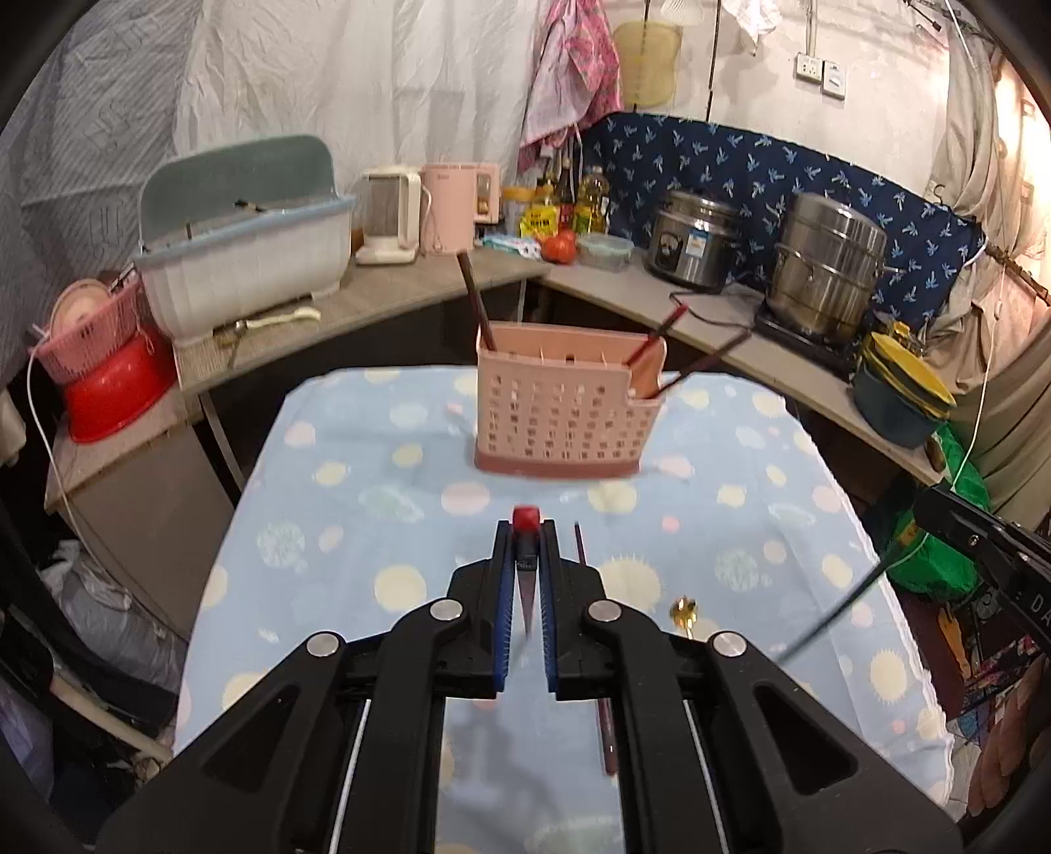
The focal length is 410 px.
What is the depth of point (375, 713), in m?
0.047
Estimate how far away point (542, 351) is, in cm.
40.6
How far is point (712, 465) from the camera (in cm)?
46.3
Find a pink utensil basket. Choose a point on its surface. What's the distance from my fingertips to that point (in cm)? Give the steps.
Where the fingertips would meet: pixel (525, 532), depth ~ 13.1 cm
Pink utensil basket: pixel (563, 410), depth ~ 38.1 cm
Ahead = object depth - fingertip depth = 38.1 - 13.1 = 25.0 cm
Right of the fingertips ~ 3.6 cm
Down from the fingertips ~ -5.0 cm
Distance = sqrt(ahead**2 + right**2 + down**2) = sqrt(25.0**2 + 3.6**2 + (-5.0)**2) = 25.7 cm
